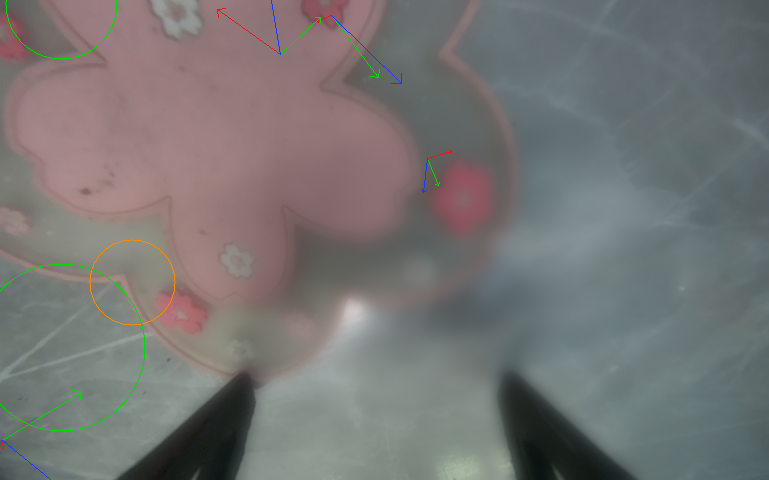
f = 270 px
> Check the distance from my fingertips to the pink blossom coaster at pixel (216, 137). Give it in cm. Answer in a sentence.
I'd put it at 8.7 cm.
